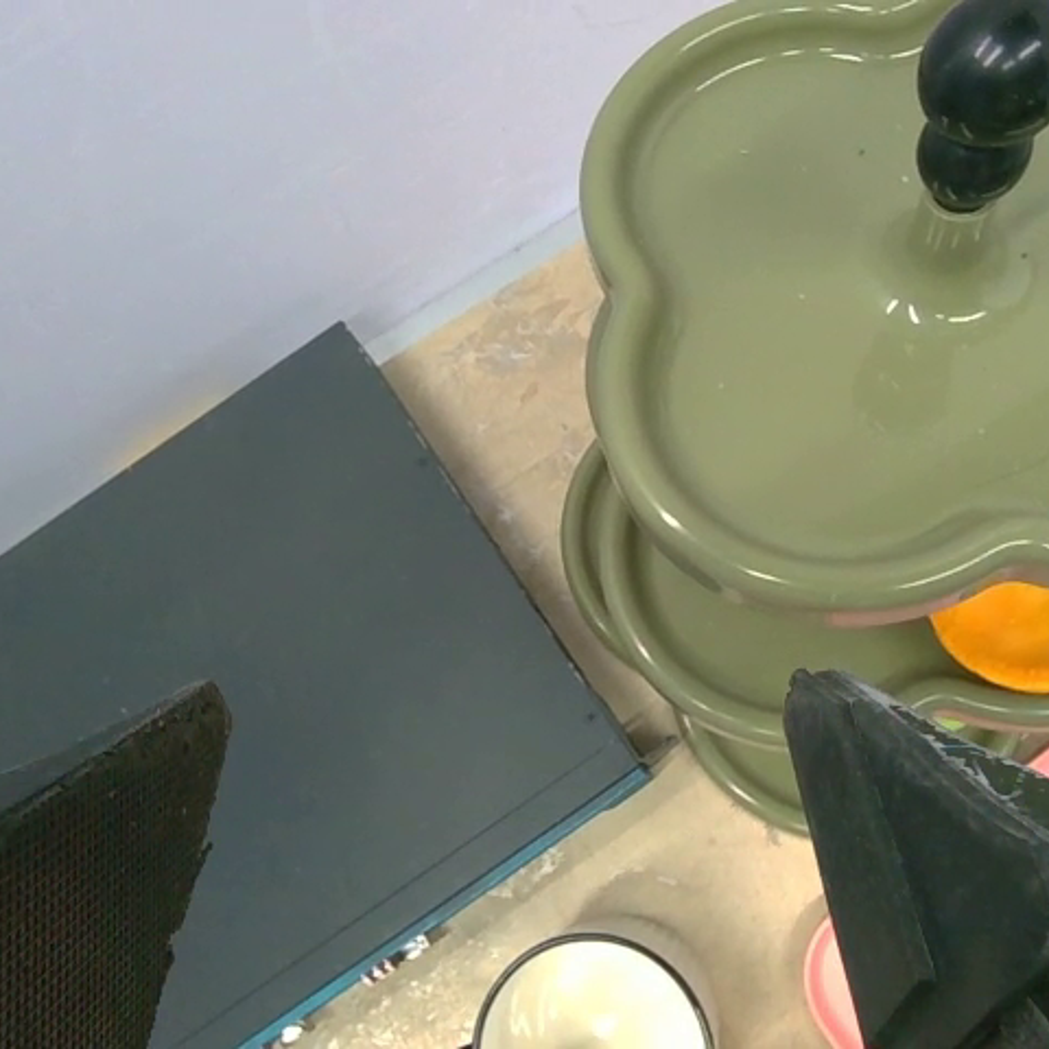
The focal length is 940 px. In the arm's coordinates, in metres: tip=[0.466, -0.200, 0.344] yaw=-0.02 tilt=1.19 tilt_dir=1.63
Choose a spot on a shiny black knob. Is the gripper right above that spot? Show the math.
Shiny black knob: at (1004, 55)
Going straight down, the gripper lands at: (679, 814)
Gap right in the image ~ 0.090 m
Gap up in the image ~ 0.117 m
Image right, in the arm's axes = (cos(yaw), sin(yaw)) = (cos(-0.02), sin(-0.02)) = (1.000, -0.020)
Image up, in the arm's axes = (-sin(yaw), cos(yaw)) = (0.020, 1.000)
Move = gap right * image right + gap up * image up = 0.090 * (1.000, -0.020) + 0.117 * (0.020, 1.000) = (0.092, 0.115) m
Target = tip + move = (0.466, -0.200) + (0.092, 0.115) = (0.558, -0.085) m
Length of the move = sqrt(0.092**2 + 0.115**2) = 0.147 m
Lined up (within 0.02 m)? 0.147 >= 0.02, so no
